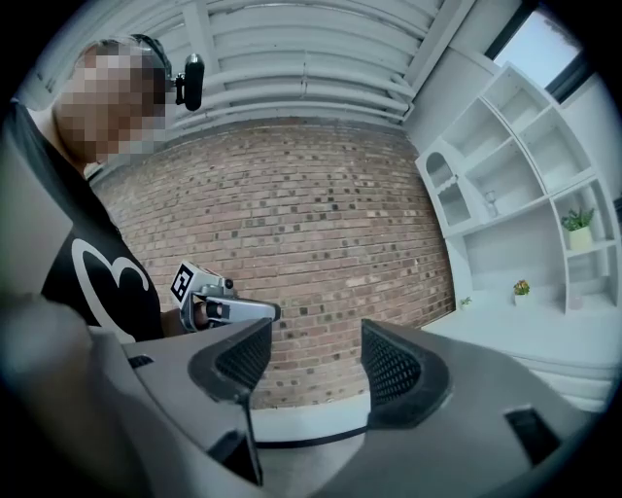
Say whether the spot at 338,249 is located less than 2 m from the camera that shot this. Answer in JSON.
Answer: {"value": true}
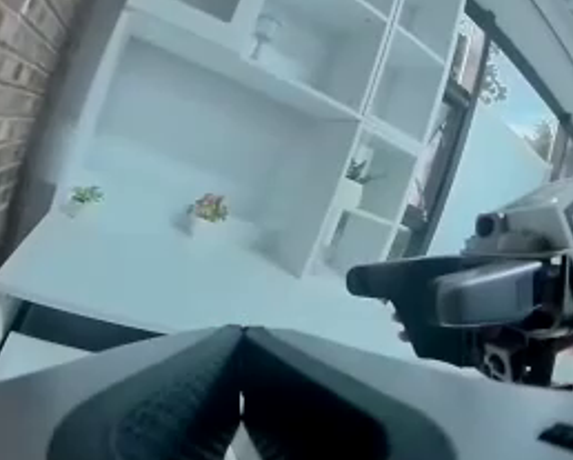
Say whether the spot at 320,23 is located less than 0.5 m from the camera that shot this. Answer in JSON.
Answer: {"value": false}
